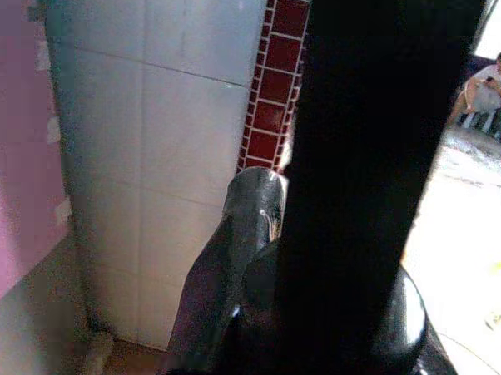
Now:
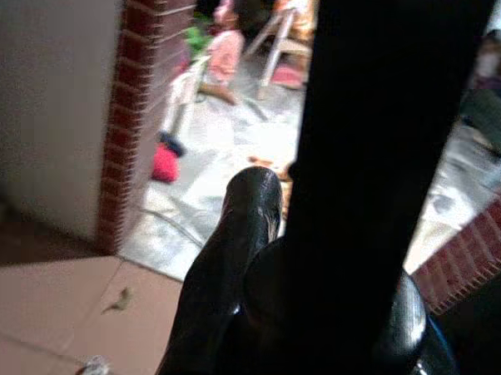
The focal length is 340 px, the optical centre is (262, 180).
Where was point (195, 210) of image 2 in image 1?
hidden
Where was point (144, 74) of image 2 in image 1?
hidden
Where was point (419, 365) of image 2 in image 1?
on the gripper
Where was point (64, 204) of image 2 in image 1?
hidden
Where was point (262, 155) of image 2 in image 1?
hidden
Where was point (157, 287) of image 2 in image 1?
out of view
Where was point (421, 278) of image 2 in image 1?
out of view
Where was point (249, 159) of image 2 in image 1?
hidden
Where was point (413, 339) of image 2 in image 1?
on the gripper
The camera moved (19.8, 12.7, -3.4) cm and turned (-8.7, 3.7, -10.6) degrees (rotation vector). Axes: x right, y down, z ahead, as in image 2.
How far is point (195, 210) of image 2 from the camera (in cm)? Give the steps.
In image 1: hidden, so can't triangulate
Depth ≈ 118.3 cm
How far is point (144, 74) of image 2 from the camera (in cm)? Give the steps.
In image 1: hidden, so can't triangulate
Depth ≈ 62.8 cm
